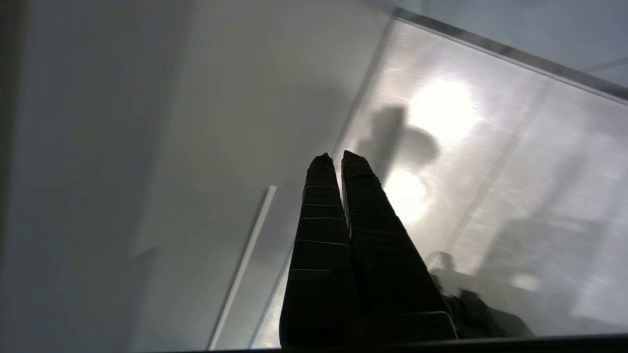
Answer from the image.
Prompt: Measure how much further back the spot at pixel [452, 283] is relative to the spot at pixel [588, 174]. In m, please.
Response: 0.156 meters

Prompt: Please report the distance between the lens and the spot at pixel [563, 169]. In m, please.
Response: 0.738 meters

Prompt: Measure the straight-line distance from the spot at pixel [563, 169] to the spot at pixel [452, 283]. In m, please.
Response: 0.399 meters

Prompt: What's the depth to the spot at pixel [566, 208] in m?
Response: 0.753 meters

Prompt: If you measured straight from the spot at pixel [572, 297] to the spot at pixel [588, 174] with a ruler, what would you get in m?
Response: 0.318 meters

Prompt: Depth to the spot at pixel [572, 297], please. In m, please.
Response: 0.791 meters

